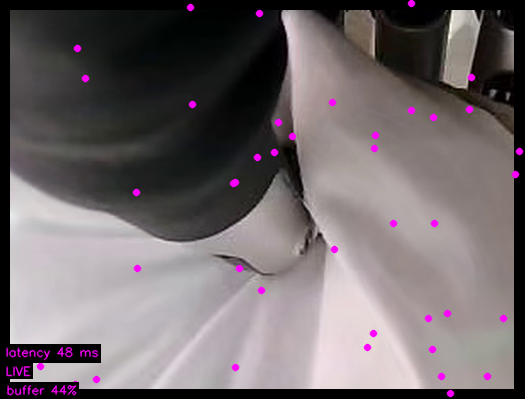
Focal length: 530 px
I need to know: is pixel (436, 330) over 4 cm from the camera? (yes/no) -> yes
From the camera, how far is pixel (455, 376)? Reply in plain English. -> I'd estimate 9.5 cm.
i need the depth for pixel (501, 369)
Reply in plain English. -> Depth: 9.5 cm.
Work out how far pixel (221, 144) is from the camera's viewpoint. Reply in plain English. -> Roughly 8.7 cm from the viewpoint.
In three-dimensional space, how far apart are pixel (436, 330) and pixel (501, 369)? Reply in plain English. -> Around 1.5 cm.
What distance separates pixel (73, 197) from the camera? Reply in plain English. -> I'd say 9.4 cm.
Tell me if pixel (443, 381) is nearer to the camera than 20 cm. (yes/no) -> yes
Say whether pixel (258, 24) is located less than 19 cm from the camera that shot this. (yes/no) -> yes
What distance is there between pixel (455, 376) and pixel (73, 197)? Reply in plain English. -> Close to 7.5 cm.
